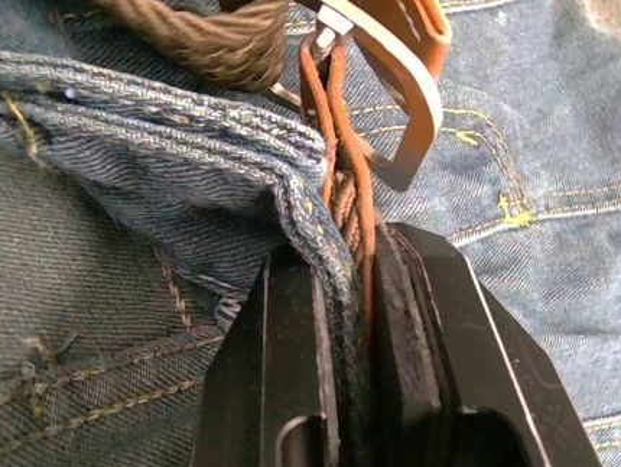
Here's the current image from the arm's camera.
depth of the spot at pixel 481,74 (meters)	0.183
viewer distance to the metal buckle near 392,55 (meters)	0.097
range to the spot at pixel 340,219 (meters)	0.082
point-to-point distance the metal buckle near 392,55–the spot at pixel 269,359 (meters)	0.059
more remote of the spot at pixel 405,360 and the spot at pixel 210,339	spot at pixel 210,339
the spot at pixel 604,162 or the spot at pixel 331,272 nearer camera	spot at pixel 331,272
